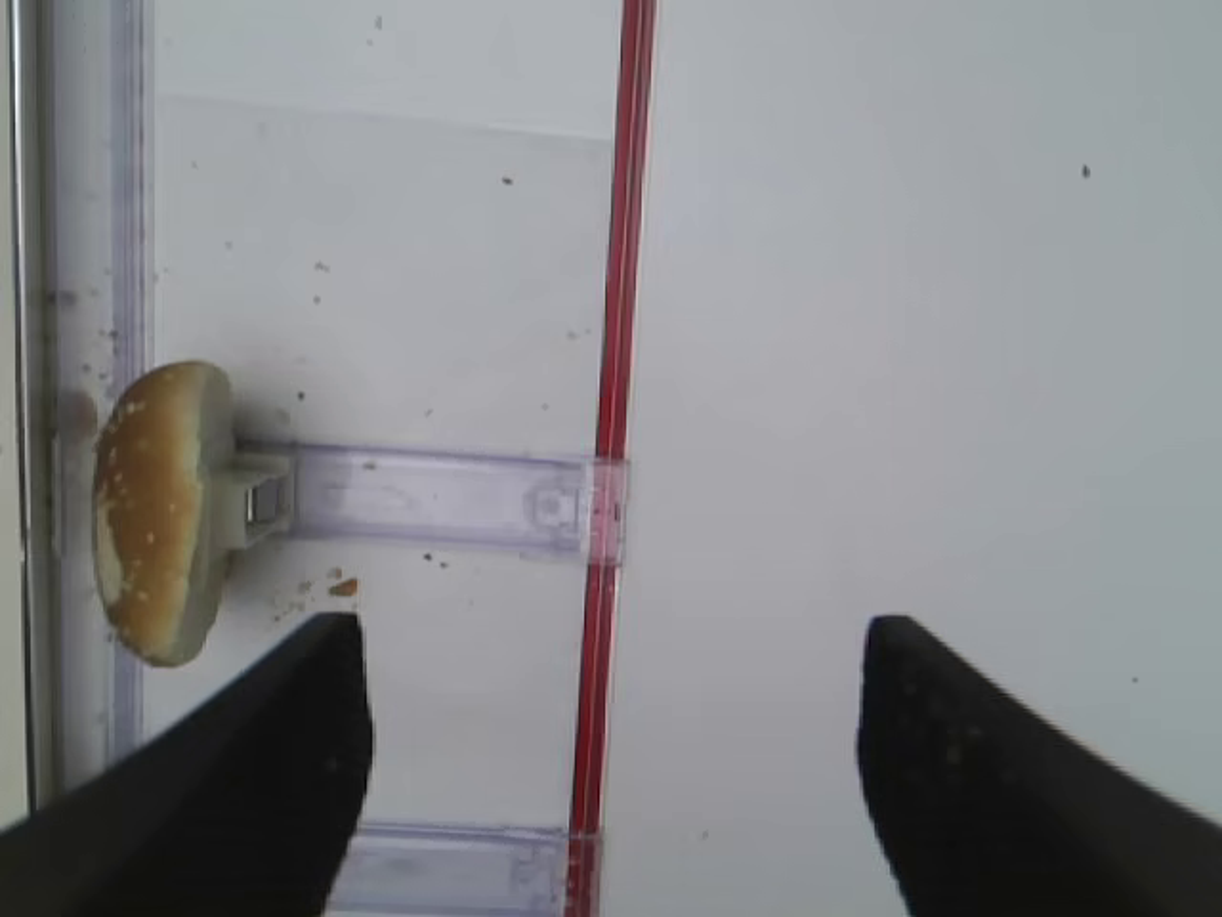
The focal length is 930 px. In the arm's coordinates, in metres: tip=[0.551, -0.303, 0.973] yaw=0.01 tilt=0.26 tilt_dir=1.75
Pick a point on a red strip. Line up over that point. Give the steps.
Red strip: pixel (631, 224)
Spot straight below the gripper: (636, 450)
Gap right in the image ≈ -0.002 m
Gap up in the image ≈ 0.078 m
Image right, in the arm's axes = (cos(yaw), sin(yaw)) = (cos(0.01), sin(0.01)) = (1.000, 0.010)
Image up, in the arm's axes = (-sin(yaw), cos(yaw)) = (-0.010, 1.000)
Move = gap right × image right + gap up × image up = -0.002 × (1.000, 0.010) + 0.078 × (-0.010, 1.000) = (-0.003, 0.078) m
New position = tip + move = (0.551, -0.303) + (-0.003, 0.078) = (0.548, -0.225) m
Distance to move = √((-0.003)² + 0.078²) = 0.078 m
Lined up before the move (within 0.02 m)? 0.078 ≥ 0.02, so no
